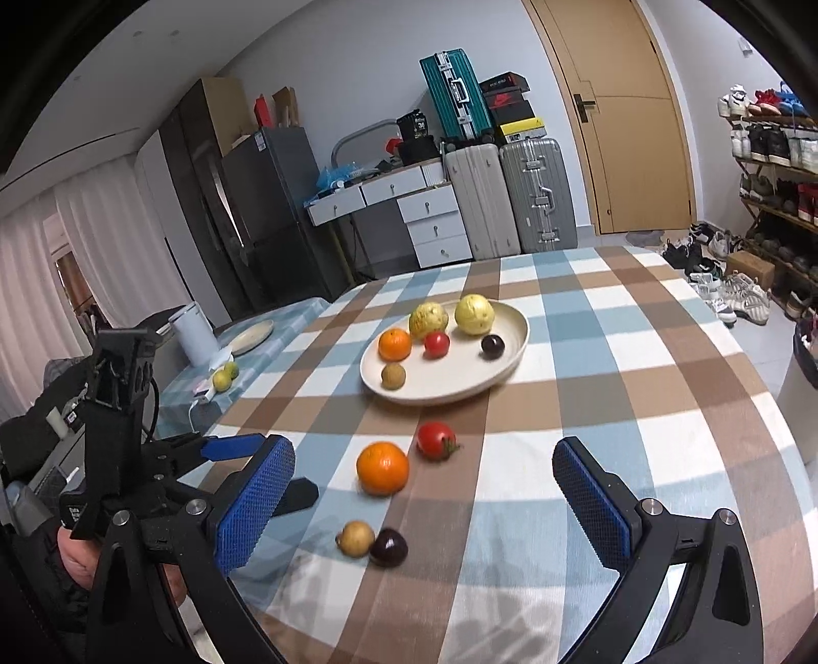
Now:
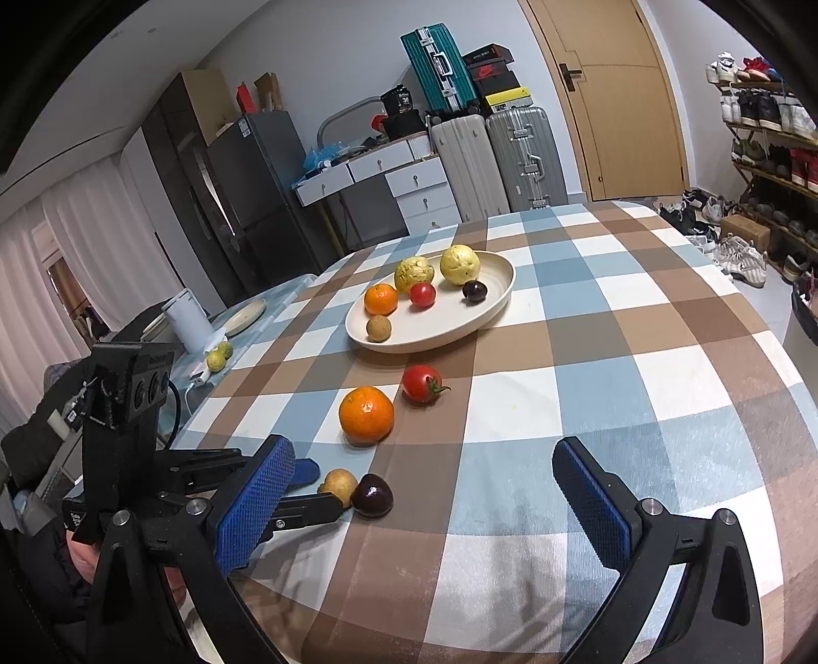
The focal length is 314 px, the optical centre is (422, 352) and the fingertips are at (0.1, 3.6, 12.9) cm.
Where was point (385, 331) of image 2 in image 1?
[399, 379]
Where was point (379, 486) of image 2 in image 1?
[396, 538]
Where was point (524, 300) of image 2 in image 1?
[535, 355]
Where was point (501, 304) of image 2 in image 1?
[515, 361]
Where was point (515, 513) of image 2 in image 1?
[519, 567]
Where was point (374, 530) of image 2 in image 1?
[389, 577]
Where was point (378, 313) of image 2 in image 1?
[392, 358]
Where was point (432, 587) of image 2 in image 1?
[442, 630]
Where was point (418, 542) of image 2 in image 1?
[430, 590]
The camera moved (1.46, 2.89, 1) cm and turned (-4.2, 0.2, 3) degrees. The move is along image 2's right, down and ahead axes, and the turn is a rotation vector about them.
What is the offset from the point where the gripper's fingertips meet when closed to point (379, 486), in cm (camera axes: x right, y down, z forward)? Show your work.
Match in image 1: (396, 538)
Lens distortion: noticeable, but triangulation still works here
Corrected for the turn = (396, 538) rotated by (4.2, -0.2, -3) degrees = (405, 509)
Shift in x = 405 - 379 = 26 px
Pixels from centre = 405 - 422 = -17 px
Depth = (focal length * move right - pixels from centre * move ahead) / shift = (314 * 1.46 - (-17) * 1) / 26 = (458.44 - (-17)) / 26 = 475.44 / 26 = 18.3 cm
Right of the camera: about -2.7 cm
Down from the camera: about 8.4 cm
From the fingertips = (right, down, depth) - fingertips = (-2.7, 8.4, 18.3) - (0.1, 3.6, 12.9) = (-2.8, 4.8, 5.4) cm
Between the fingers? no
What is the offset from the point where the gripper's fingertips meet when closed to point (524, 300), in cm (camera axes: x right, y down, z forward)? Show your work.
Match in image 1: (535, 355)
Lens distortion: too large to triangulate
Depth by eye: about 31.9 cm
Right of the camera: about 10.8 cm
Down from the camera: about -5.6 cm
From the fingertips = (right, down, depth) - fingertips = (10.8, -5.6, 31.9) - (0.1, 3.6, 12.9) = (10.7, -9.2, 19.0) cm
Between the fingers? no
